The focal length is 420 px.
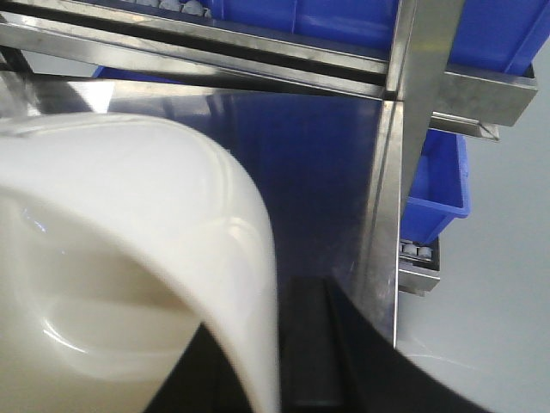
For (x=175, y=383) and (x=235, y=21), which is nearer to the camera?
(x=175, y=383)

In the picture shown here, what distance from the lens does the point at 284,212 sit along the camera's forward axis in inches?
16.09

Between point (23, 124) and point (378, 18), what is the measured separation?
0.50 metres

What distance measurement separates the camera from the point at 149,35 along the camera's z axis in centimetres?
56.8

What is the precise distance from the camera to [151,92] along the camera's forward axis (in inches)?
21.96

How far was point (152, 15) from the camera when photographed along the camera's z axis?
1.840 feet

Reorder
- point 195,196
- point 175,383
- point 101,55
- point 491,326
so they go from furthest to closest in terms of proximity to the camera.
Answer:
point 491,326, point 101,55, point 195,196, point 175,383

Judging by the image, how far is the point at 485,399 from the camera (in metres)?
0.93

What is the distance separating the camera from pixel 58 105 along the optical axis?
1.831 ft

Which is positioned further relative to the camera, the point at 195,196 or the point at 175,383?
the point at 195,196

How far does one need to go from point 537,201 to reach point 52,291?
4.244ft

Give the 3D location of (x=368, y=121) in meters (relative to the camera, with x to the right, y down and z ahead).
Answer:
(0.109, -0.082, 0.491)

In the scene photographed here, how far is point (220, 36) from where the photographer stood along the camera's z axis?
1.838ft

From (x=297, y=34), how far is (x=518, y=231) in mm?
892

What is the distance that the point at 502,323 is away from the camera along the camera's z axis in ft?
3.29

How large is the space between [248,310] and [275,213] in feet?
1.05

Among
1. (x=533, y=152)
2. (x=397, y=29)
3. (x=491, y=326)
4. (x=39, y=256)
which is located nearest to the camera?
(x=39, y=256)

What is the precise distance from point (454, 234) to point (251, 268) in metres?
1.16

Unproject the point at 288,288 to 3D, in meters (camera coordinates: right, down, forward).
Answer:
(0.004, 0.024, 0.108)

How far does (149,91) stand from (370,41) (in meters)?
0.29

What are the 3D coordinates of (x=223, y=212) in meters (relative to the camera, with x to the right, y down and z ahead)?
(-0.012, 0.005, 0.104)

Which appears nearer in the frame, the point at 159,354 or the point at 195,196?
the point at 195,196

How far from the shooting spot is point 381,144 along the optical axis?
0.47 meters
